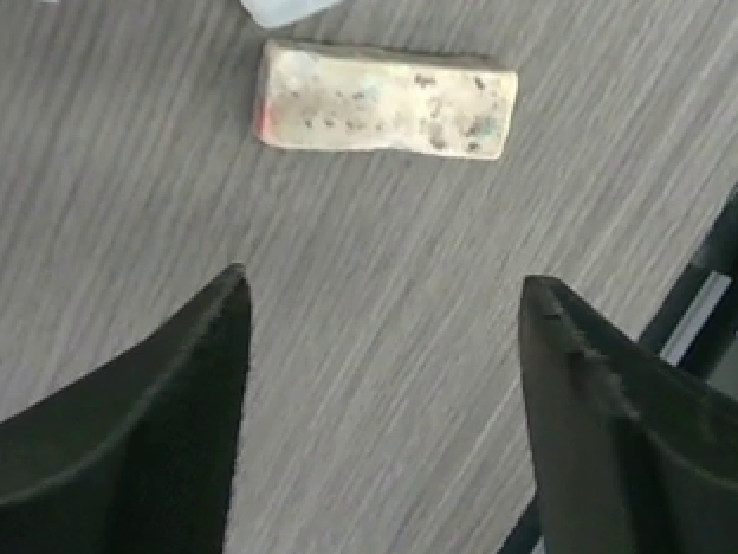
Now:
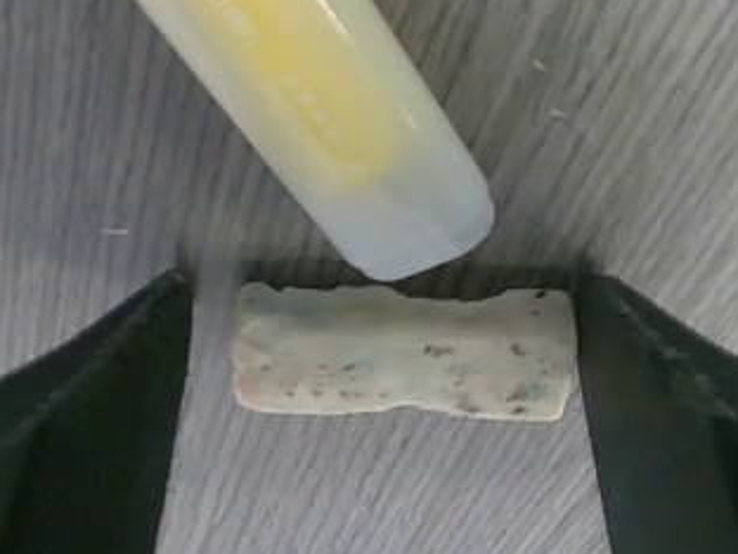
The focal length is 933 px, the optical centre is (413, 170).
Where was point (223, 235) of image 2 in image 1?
[137, 9]
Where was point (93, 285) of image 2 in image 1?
[12, 55]
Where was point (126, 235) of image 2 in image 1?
out of view
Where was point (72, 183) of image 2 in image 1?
out of view
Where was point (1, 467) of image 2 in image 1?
on the gripper
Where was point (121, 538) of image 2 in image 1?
on the gripper
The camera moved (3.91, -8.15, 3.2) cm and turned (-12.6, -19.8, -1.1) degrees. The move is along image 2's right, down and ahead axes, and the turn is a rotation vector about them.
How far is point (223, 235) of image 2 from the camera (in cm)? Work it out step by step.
In image 1: (137, 9)
Lens distortion: small
Corrected for the turn = (137, 9) rotated by (12.6, 19.8, 1.1) degrees = (467, -207)
Shift in y = -207 - 235 = -442 px
Pixels from centre = -207 - 170 = -377 px
Depth = (focal length * move down - pixels from centre * move ahead) / shift = (933 * (-8.15) - (-377) * 3.2) / (-442) = (-7603.95 - (-1206.4)) / (-442) = -6397.55 / (-442) = 14.5 cm
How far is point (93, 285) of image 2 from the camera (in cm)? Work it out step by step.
In image 1: (12, 55)
Lens distortion: small
Corrected for the turn = (12, 55) rotated by (12.6, 19.8, 1.1) degrees = (351, -150)
Shift in y = -150 - 285 = -435 px
Pixels from centre = -150 - 170 = -320 px
Depth = (focal length * move down - pixels from centre * move ahead) / shift = (933 * (-8.15) - (-320) * 3.2) / (-435) = (-7603.95 - (-1024)) / (-435) = -6579.95 / (-435) = 15.1 cm
